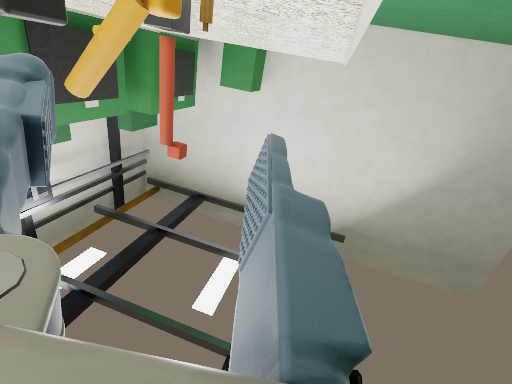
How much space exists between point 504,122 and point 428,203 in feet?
6.473

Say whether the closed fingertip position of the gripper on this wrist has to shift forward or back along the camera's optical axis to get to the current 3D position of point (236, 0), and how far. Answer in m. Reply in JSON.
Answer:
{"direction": "forward", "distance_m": 0.377}

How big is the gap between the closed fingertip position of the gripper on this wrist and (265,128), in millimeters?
6178

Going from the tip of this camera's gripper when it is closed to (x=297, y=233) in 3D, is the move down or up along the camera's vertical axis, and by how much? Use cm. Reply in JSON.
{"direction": "down", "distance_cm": 3.1}

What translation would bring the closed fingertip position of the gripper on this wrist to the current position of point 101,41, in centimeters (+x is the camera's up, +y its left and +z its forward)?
(7.4, 9.5, 1.6)

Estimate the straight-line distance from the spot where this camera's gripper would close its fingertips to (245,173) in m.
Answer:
6.631

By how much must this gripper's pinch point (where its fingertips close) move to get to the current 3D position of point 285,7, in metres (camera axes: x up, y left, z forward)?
(0.338, -0.057, 0.358)

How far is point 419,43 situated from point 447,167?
2497mm

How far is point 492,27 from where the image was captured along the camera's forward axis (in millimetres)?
3581

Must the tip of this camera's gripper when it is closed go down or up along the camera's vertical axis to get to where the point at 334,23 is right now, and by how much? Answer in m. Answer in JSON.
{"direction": "up", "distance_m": 0.349}

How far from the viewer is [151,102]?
12.209 ft

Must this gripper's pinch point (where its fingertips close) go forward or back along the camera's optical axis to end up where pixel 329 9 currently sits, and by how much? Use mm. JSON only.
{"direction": "forward", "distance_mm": 310}

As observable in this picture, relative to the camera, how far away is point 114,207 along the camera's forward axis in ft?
22.650

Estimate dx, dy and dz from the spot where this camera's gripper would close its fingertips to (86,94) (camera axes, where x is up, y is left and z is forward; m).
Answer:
(0.051, 0.122, 0.043)

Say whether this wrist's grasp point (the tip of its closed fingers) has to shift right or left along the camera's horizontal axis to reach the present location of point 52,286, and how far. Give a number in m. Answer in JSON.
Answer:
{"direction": "left", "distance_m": 0.035}

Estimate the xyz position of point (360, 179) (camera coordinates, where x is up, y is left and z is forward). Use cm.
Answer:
(28.8, -241.0, 597.0)

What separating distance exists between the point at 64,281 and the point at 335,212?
5.595m

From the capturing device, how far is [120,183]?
21.454 ft

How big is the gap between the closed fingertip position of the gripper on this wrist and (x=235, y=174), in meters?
6.741

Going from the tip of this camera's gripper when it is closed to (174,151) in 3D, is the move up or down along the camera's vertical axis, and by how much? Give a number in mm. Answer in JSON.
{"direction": "up", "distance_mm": 59}
